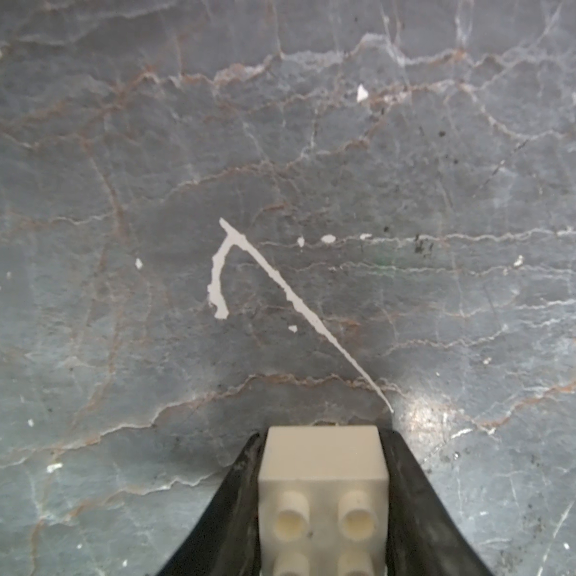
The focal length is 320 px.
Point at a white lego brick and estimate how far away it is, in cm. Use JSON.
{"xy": [324, 466], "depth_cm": 7.9}
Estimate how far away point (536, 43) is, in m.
0.078
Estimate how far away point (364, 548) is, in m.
0.077
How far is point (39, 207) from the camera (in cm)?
8.2
